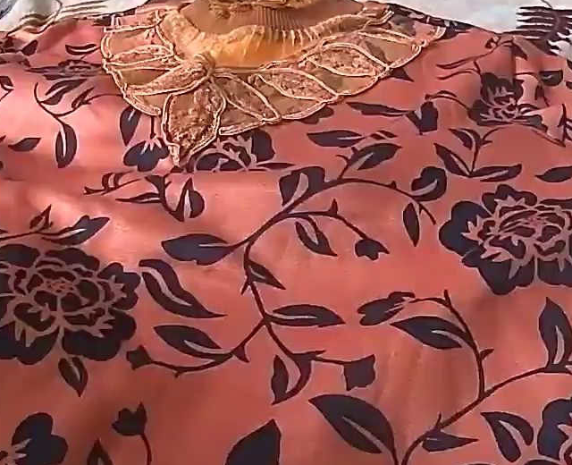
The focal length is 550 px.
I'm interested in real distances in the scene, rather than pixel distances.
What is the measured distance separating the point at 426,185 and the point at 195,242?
108mm

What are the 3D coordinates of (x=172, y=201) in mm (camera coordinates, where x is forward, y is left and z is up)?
(249, 52, 15)

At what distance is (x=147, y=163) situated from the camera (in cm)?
30.4

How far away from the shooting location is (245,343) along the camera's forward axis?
0.681 ft

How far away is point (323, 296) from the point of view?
224 millimetres

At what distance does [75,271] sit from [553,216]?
0.21 meters

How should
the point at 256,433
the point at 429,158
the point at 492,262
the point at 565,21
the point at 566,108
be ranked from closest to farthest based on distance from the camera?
the point at 256,433, the point at 492,262, the point at 429,158, the point at 566,108, the point at 565,21

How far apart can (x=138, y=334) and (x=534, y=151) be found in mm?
212

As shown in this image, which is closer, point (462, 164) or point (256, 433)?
point (256, 433)

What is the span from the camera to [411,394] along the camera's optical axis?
182 mm

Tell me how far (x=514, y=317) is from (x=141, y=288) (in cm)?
15.4

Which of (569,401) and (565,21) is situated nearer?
(569,401)

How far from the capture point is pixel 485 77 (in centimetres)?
33.2

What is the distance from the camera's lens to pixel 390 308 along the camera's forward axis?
205 millimetres

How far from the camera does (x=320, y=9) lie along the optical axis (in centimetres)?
38.8

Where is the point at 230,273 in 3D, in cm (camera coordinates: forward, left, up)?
(22.9, 2.3, -1.6)

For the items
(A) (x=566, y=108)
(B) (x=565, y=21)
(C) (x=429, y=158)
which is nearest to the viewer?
(C) (x=429, y=158)

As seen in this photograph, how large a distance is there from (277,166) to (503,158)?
4.63 inches

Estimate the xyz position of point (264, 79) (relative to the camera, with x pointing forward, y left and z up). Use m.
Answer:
(0.346, 0.017, 0.098)

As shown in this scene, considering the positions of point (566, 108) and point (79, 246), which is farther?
point (566, 108)

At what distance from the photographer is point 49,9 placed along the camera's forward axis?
488 mm

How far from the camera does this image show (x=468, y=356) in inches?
7.53

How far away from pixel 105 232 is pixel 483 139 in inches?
7.41
